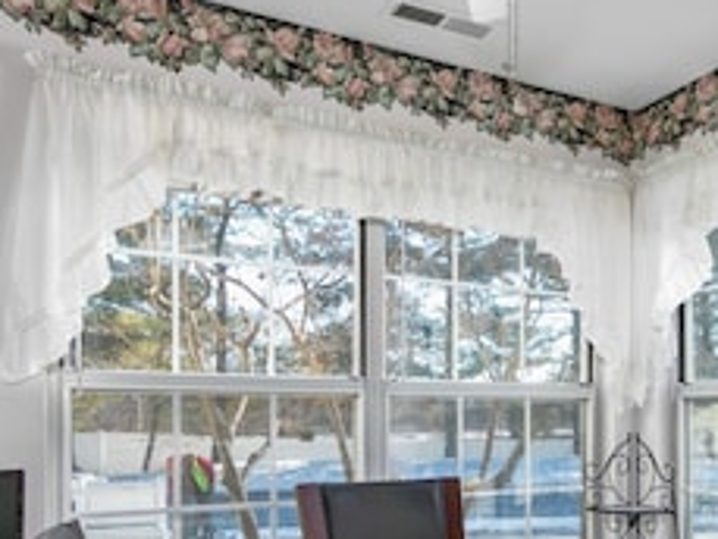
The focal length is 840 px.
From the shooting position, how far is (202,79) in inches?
112

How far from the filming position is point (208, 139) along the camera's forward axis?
109 inches

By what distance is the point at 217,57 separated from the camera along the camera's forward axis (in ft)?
9.44

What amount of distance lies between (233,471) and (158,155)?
38.4 inches

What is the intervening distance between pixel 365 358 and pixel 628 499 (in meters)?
1.23

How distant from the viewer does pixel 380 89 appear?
3.07 m

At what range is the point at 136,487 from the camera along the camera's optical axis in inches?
103

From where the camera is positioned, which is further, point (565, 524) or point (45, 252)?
point (565, 524)

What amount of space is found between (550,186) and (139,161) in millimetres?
1458

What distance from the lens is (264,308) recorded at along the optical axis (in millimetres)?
2874

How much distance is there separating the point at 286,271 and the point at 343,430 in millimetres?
566

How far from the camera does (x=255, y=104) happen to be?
2.83 meters

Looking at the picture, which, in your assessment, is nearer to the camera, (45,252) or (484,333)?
(45,252)

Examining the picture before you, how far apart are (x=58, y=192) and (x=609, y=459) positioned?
2111 millimetres

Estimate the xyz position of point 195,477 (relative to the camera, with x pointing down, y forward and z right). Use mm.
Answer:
(666, 2685, -491)

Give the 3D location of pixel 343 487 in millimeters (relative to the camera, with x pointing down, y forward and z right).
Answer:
(619, 2333, -36)

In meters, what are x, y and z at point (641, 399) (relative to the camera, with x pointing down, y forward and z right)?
(0.51, 3.14, 1.12)

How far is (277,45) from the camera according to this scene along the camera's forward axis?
295cm

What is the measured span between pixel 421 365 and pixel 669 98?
145cm

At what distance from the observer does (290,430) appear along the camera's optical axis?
9.26ft
